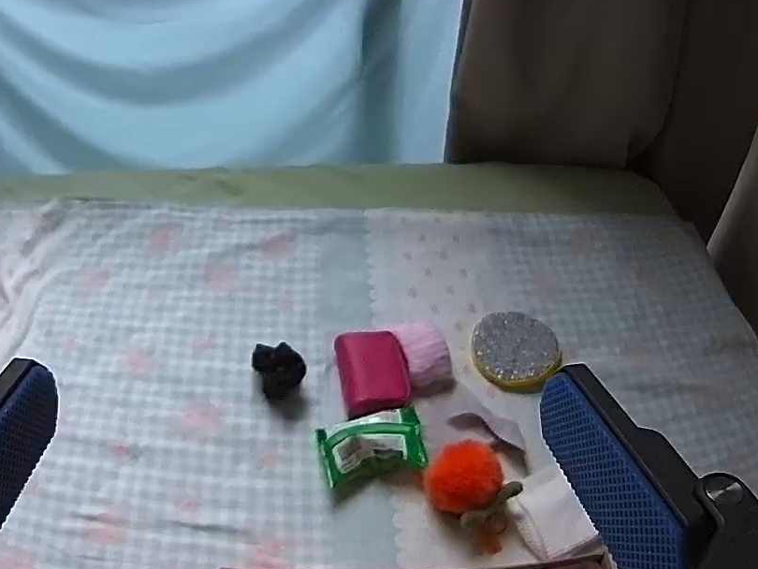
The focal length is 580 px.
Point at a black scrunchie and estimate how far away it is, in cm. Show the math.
Position in the image: (279, 370)
Edge pixels: (277, 343), (280, 401)
Span in the image = √((280 - 277)² + (401 - 343)²) = 58 px
True span ≈ 6.4 cm
Distance = focal length × true span / span in the image = 580 × 6.4 / 58 = 64.0 cm
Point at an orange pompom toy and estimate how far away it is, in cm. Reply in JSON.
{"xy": [463, 479], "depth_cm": 47.1}
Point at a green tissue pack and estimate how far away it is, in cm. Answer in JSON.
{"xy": [370, 446], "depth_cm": 52.9}
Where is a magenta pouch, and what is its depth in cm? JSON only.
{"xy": [372, 384], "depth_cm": 57.9}
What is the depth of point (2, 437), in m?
0.088
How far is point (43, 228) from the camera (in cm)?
81.9
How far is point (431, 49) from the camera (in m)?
1.052
